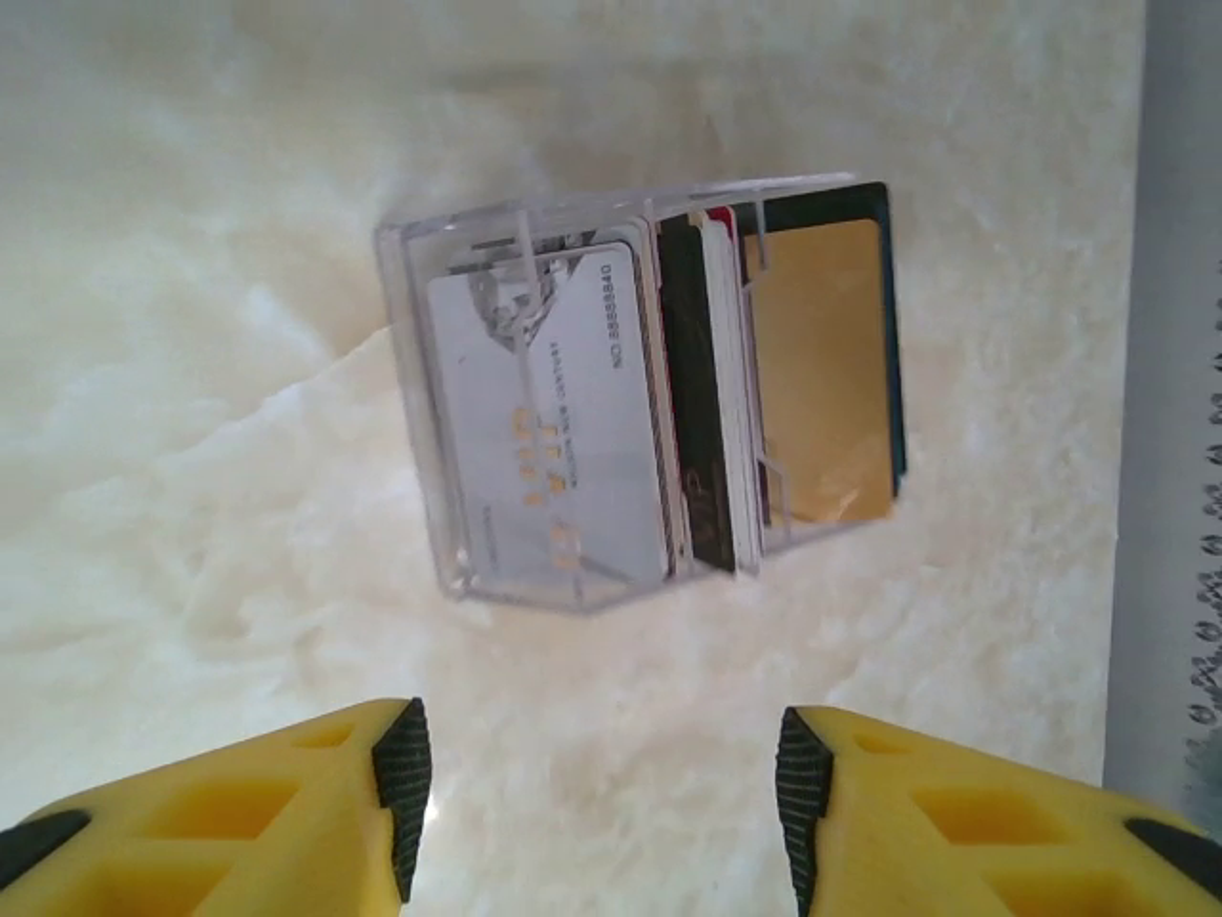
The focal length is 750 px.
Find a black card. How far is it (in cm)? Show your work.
Location: (680, 249)
Edge pixels: (676, 218), (711, 564)
Apparent size = √((711 - 676)² + (564 - 218)²) = 348 px
Real size ≈ 8.6 cm
Distance from the camera = focal length × real size / apparent size = 750 × 8.6 / 348 = 18.5 cm
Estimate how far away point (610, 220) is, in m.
0.19
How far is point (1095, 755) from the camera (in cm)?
52.1
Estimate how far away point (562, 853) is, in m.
0.25
